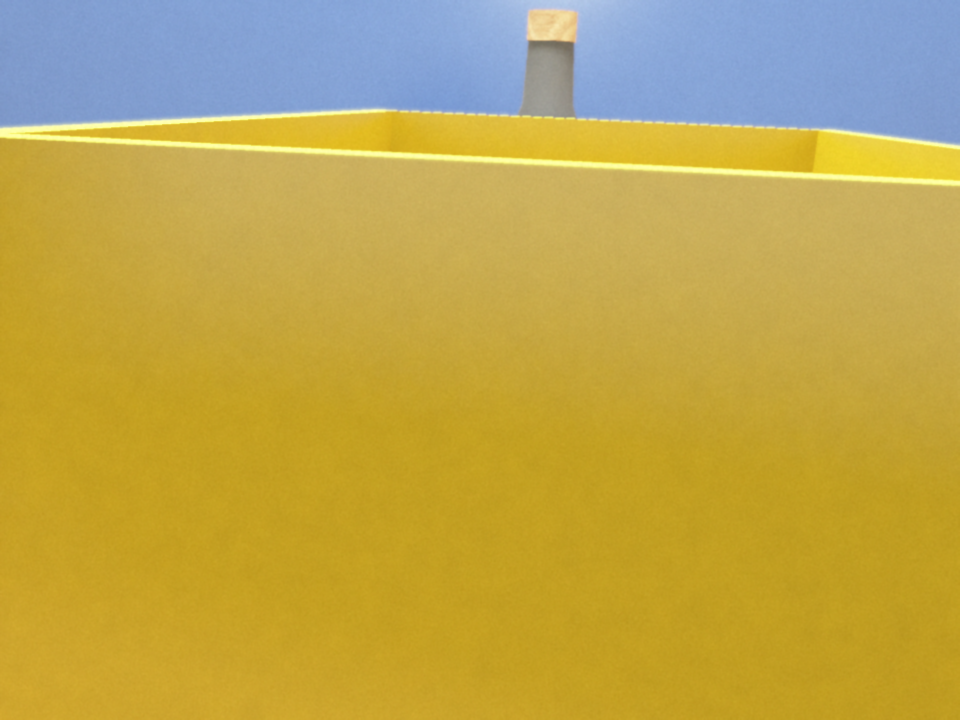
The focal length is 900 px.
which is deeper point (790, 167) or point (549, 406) point (790, 167)
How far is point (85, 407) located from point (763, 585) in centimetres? 13.8
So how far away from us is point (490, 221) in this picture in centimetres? 15.9
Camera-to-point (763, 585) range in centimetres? 17.3
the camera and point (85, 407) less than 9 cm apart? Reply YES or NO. NO
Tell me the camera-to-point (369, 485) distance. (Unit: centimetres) 17.6
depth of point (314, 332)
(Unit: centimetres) 16.9
